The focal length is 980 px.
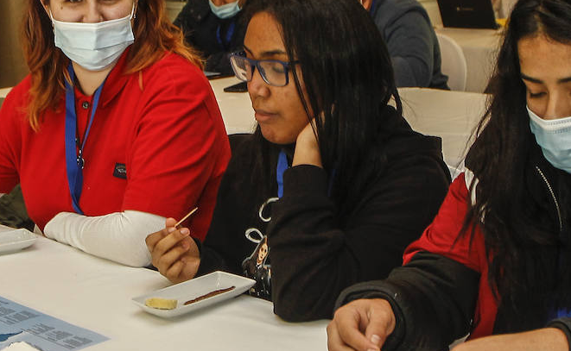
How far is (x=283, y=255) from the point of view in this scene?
1.55 m

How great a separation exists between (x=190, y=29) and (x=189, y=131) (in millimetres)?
2536

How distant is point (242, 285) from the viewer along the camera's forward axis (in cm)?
166

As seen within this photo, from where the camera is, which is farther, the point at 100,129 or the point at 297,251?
the point at 100,129

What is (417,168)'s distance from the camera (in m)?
1.69

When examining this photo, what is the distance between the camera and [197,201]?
2121 mm

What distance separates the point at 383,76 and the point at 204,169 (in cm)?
51

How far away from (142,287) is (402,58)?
2137 mm

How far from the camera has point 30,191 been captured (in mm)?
2235

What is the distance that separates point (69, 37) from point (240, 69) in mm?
519

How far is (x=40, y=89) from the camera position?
2183 mm

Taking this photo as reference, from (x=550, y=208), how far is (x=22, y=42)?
1.38m

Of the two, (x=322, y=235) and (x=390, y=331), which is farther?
(x=322, y=235)

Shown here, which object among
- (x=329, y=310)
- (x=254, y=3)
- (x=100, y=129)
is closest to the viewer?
(x=329, y=310)

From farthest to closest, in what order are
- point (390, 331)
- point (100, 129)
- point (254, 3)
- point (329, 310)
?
1. point (100, 129)
2. point (254, 3)
3. point (329, 310)
4. point (390, 331)

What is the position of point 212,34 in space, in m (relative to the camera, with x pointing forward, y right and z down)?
(4.41, -0.33, -0.63)

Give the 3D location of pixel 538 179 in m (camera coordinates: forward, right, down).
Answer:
(1.34, 0.35, 0.01)

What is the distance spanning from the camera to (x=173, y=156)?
2004 mm

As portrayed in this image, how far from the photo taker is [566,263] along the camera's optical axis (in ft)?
4.31

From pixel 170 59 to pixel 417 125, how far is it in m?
1.10

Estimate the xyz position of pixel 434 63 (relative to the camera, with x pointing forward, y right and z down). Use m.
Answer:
(3.87, 0.60, -0.45)

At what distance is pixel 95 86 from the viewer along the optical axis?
2.15m

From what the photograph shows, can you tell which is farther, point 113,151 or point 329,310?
point 113,151
